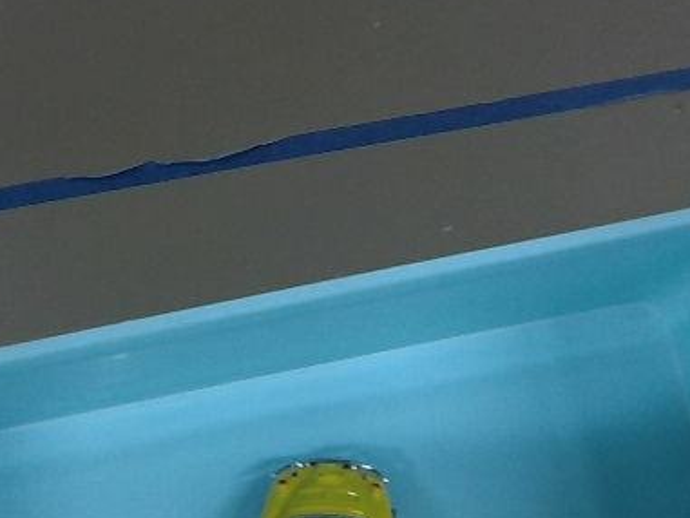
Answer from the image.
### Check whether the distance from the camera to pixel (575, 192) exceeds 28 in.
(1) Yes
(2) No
(2)

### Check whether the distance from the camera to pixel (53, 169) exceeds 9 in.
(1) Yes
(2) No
(1)

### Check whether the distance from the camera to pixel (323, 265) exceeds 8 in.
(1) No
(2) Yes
(2)

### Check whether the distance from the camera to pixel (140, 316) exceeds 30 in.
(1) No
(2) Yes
(1)

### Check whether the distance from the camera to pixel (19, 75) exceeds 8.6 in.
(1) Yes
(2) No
(1)

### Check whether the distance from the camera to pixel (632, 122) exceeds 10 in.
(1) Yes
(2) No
(1)

